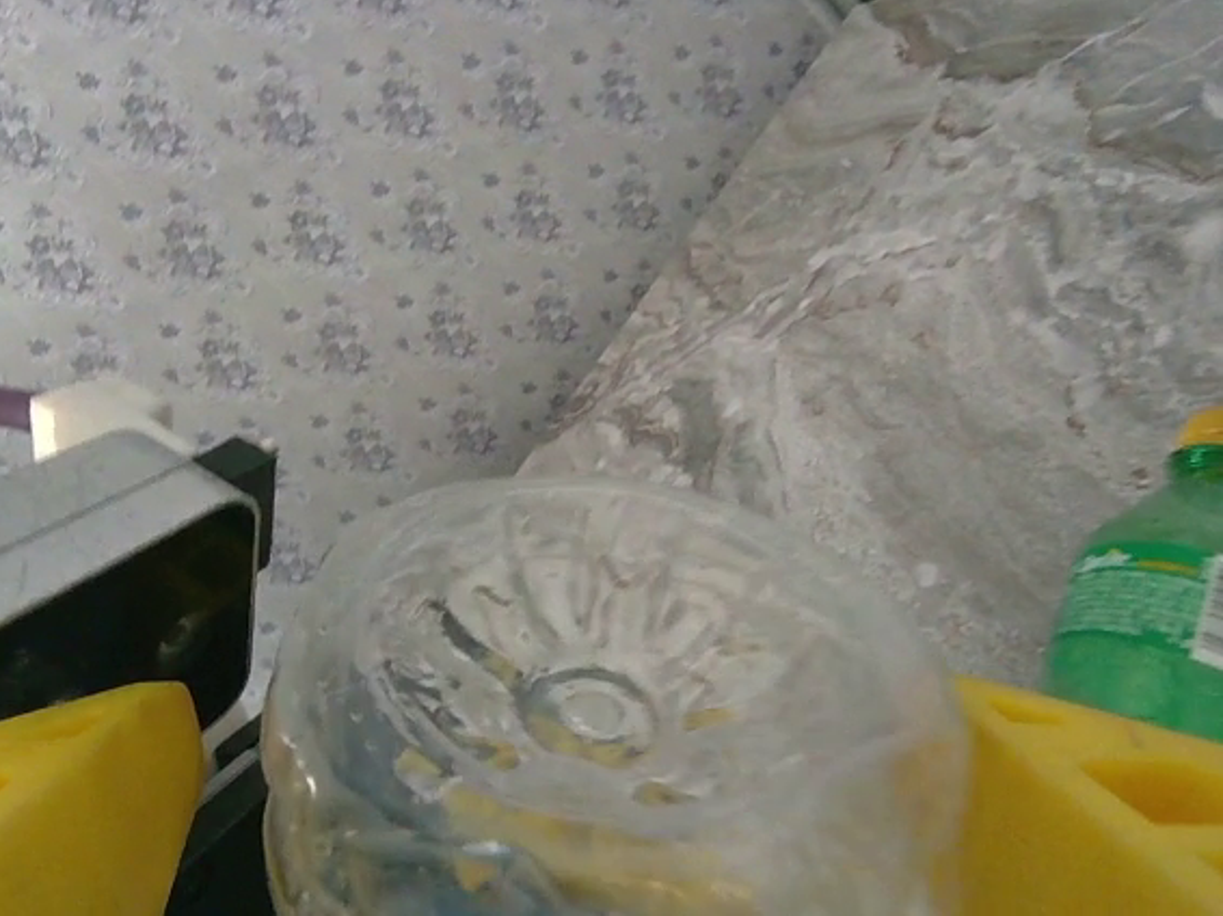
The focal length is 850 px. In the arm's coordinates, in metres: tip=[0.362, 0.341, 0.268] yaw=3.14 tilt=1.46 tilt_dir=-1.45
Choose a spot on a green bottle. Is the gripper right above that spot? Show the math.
Green bottle: at (1133, 651)
Where the gripper would land: below the picture
Offset right in the picture: about 0.034 m
Offset up in the picture: about 0.083 m
Picture right, in the arm's axes = (cos(yaw), sin(yaw)) = (cos(3.14), sin(3.14)) = (-1.000, 0.002)
Picture up, in the arm's axes = (-sin(yaw), cos(yaw)) = (-0.002, -1.000)
Move = offset right * picture right + offset up * picture up = 0.034 * (-1.000, 0.002) + 0.083 * (-0.002, -1.000) = (-0.034, -0.083) m
New position = tip + move = (0.362, 0.341) + (-0.034, -0.083) = (0.328, 0.258) m
Length of the move = sqrt((-0.034)^2 + (-0.083)^2) = 0.090 m
Lined up (within 0.02 m)? 0.090 >= 0.02, so no
